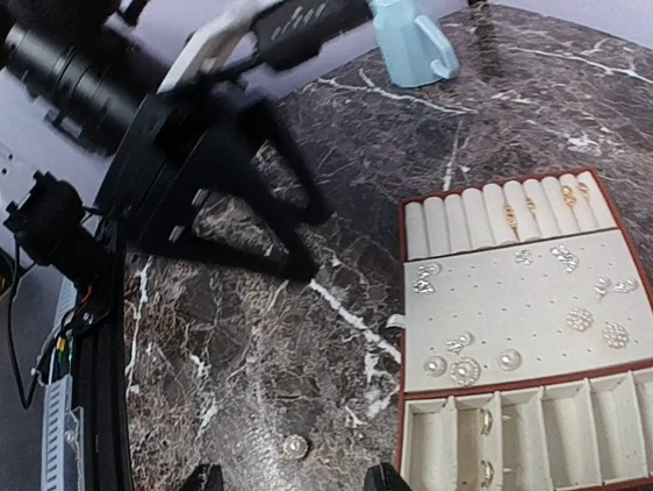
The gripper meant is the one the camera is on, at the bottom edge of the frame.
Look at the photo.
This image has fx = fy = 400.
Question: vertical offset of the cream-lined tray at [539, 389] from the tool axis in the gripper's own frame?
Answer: down: 0.034 meters

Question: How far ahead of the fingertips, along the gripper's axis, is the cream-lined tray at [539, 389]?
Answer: 0.066 meters

